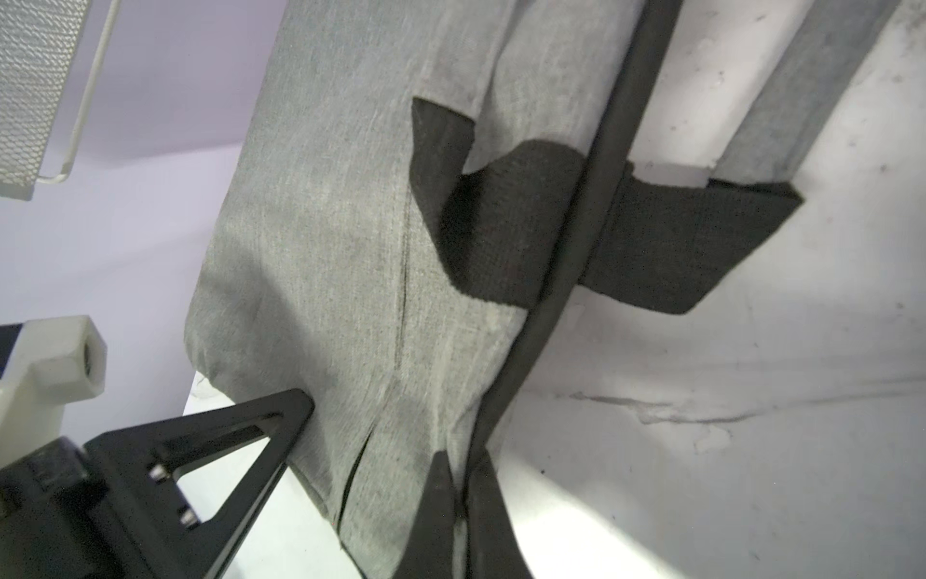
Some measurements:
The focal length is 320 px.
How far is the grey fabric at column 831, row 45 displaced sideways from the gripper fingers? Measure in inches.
That's 4.1 in to the right.
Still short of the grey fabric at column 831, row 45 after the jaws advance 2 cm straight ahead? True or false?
true
